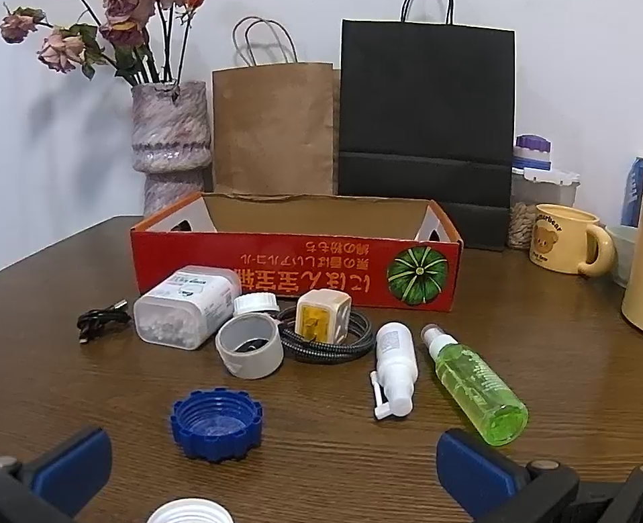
sensor-to-yellow-white charger at pixel <320, 315> distance: 390 millimetres.
depth reading for the green bottle at pixel <476, 384>: 307 millimetres.
the grey tape roll at pixel <250, 345> to the red cardboard box at pixel <295, 270> dist: 129 millimetres.
excess range of the grey tape roll at pixel <250, 345> relative to the blue cap at pixel <216, 424>: 93 millimetres.
straight-line distance the green bottle at pixel <476, 384> to the white spray bottle at pixel <394, 360>: 62 millimetres.
dist the yellow-white charger at pixel <320, 315> to pixel <590, 476>: 233 millimetres.
